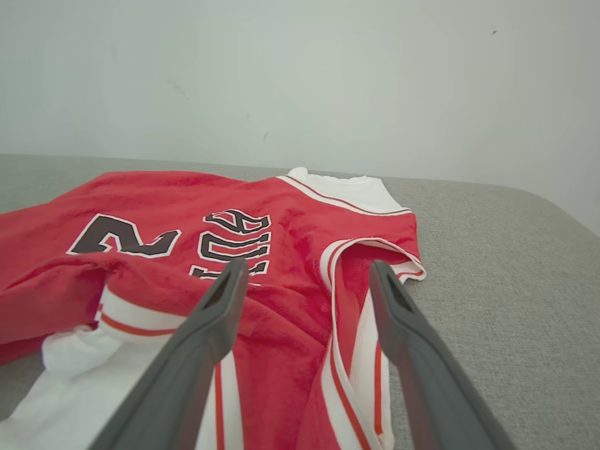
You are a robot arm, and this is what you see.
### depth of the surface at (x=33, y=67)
Approximately 59.1 cm.

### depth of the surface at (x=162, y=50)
Approximately 55.6 cm.

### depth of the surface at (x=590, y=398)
Approximately 15.4 cm.

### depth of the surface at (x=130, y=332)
Approximately 13.5 cm.

